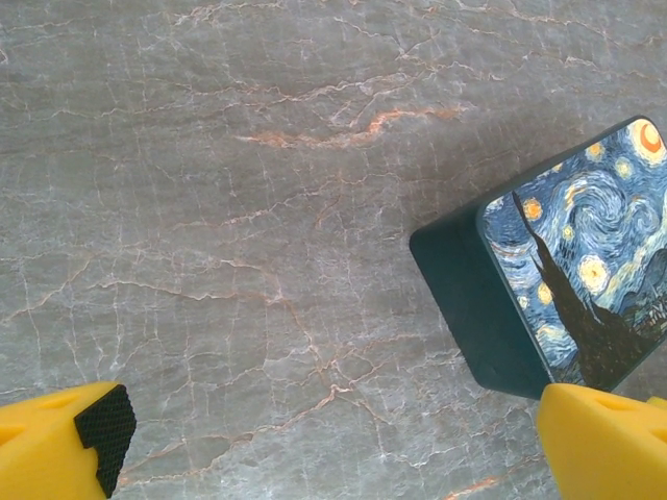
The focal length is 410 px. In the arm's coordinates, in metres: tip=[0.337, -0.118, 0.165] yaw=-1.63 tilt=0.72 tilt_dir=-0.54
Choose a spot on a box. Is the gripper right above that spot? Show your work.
Box: at (563, 281)
Where the gripper would land: (236, 357)
Error right in the image ≈ 0.167 m
Error up in the image ≈ 0.039 m
Image right, in the arm's axes = (cos(yaw), sin(yaw)) = (cos(-1.63), sin(-1.63)) = (-0.059, -0.998)
Image up, in the arm's axes = (-sin(yaw), cos(yaw)) = (0.998, -0.059)
Move = error right × image right + error up × image up = 0.167 × (-0.059, -0.998) + 0.039 × (0.998, -0.059) = (0.029, -0.169) m
New position = tip + move = (0.337, -0.118) + (0.029, -0.169) = (0.366, -0.287) m
Length of the move = √(0.029² + (-0.169)²) = 0.171 m
Lined up (within 0.02 m)? 0.171 ≥ 0.02, so no
